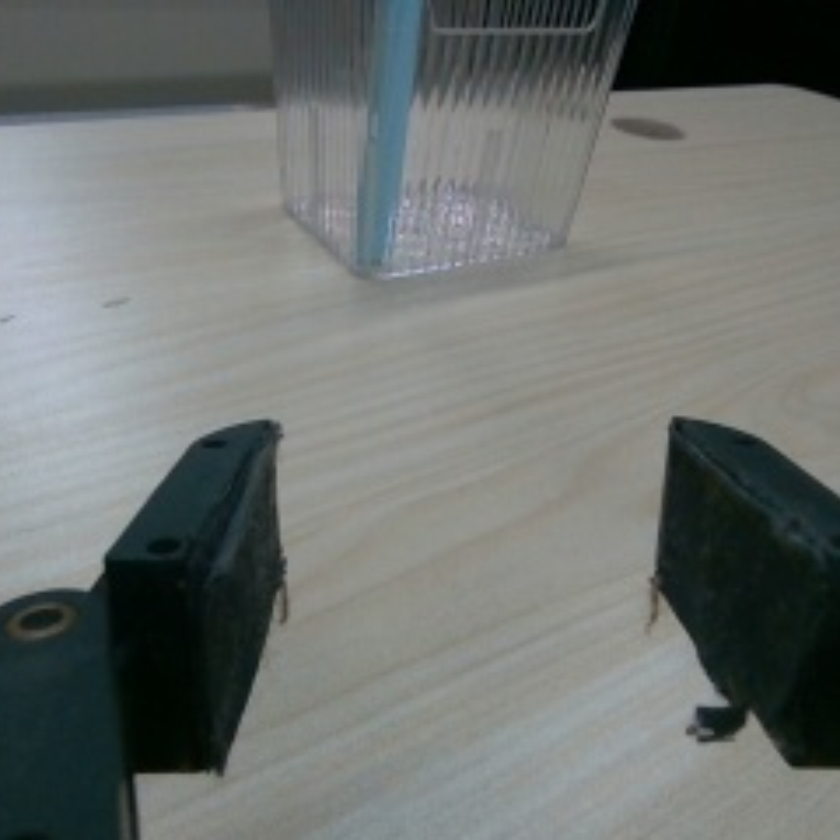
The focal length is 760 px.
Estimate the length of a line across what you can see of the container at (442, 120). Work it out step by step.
Real size: about 12.4 cm
Edge pixels: (278, 140), (593, 140)
Apparent size = 593 - 278 = 315 px
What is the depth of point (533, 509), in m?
0.190
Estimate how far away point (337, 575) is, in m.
0.166
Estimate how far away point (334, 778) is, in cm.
13.0
